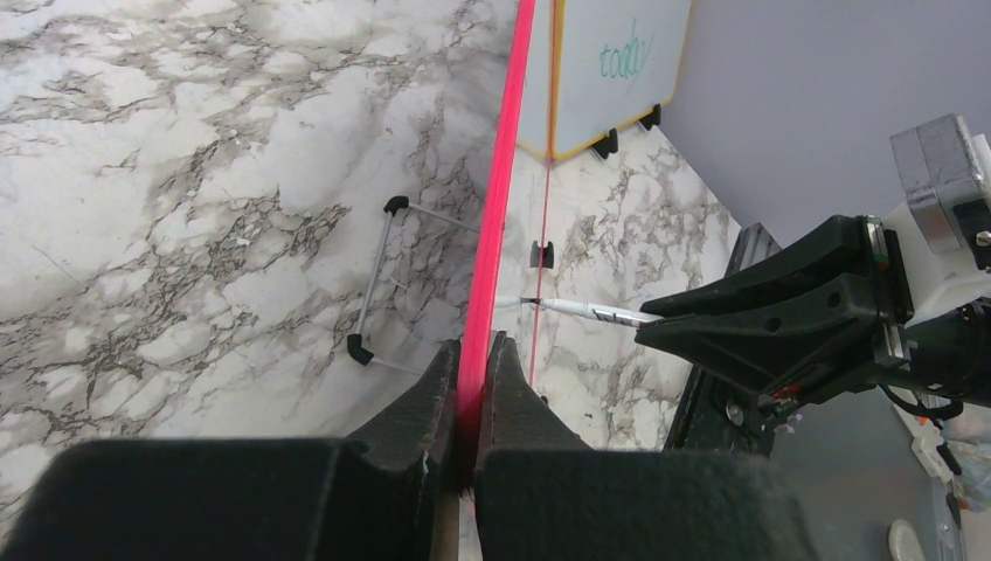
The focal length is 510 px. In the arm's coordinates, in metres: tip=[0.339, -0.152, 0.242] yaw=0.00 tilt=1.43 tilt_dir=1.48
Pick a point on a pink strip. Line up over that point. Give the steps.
Pink strip: pixel (497, 198)
Going straight down, the gripper lands at: (298, 472)
Error right in the image ≈ -0.011 m (measured in the arm's xy plane; from this camera angle, the point appears right of the landing spot)
Error up in the image ≈ 0.031 m
Image right, in the arm's axes = (cos(yaw), sin(yaw)) = (cos(0.00), sin(0.00)) = (1.000, 0.000)
Image up, in the arm's axes = (-sin(yaw), cos(yaw)) = (0.000, 1.000)
Move = error right × image right + error up × image up = -0.011 × (1.000, 0.000) + 0.031 × (0.000, 1.000) = (-0.011, 0.031) m
New position = tip + move = (0.339, -0.152) + (-0.011, 0.031) = (0.328, -0.121) m
Distance to move = √((-0.011)² + 0.031²) = 0.033 m
Lined up already (within 0.02 m)? 0.033 ≥ 0.02, so no
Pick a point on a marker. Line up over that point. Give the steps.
Marker: pixel (596, 312)
Going straight down, the gripper lands at: (298, 472)
Error right in the image ≈ 0.132 m
Error up in the image ≈ 0.085 m
Image right, in the arm's axes = (cos(yaw), sin(yaw)) = (cos(0.00), sin(0.00)) = (1.000, 0.000)
Image up, in the arm's axes = (-sin(yaw), cos(yaw)) = (0.000, 1.000)
Move = error right × image right + error up × image up = 0.132 × (1.000, 0.000) + 0.085 × (0.000, 1.000) = (0.132, 0.085) m
New position = tip + move = (0.339, -0.152) + (0.132, 0.085) = (0.471, -0.067) m
Distance to move = √(0.132² + 0.085²) = 0.157 m
Lined up already (within 0.02 m)? 0.157 ≥ 0.02, so no
